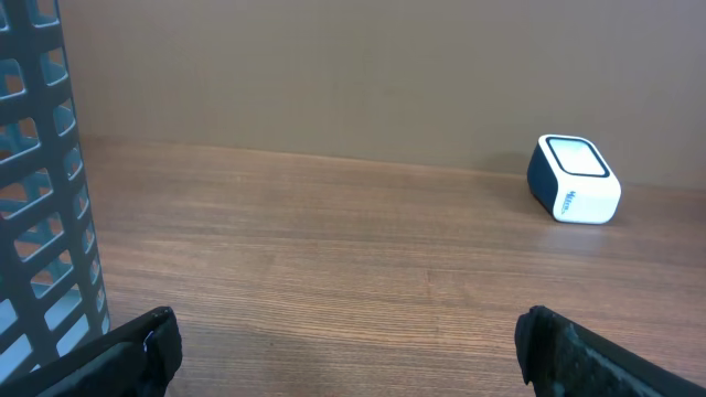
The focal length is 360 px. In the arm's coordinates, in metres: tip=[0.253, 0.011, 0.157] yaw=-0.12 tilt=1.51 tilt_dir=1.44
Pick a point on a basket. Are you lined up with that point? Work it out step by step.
Basket: pixel (39, 199)
Where the gripper would land, going straight down: below the image
Gap right in the image ≈ -0.143 m
Gap up in the image ≈ 0.076 m
Image right, in the arm's axes = (cos(yaw), sin(yaw)) = (cos(-0.12), sin(-0.12)) = (0.993, -0.120)
Image up, in the arm's axes = (-sin(yaw), cos(yaw)) = (0.120, 0.993)
Move = gap right × image right + gap up × image up = -0.143 × (0.993, -0.120) + 0.076 × (0.120, 0.993) = (-0.133, 0.093) m
New position = tip + move = (0.253, 0.011) + (-0.133, 0.093) = (0.120, 0.104) m
Distance to move = √((-0.133)² + 0.093²) = 0.162 m
Lined up (within 0.02 m)? 0.162 ≥ 0.02, so no
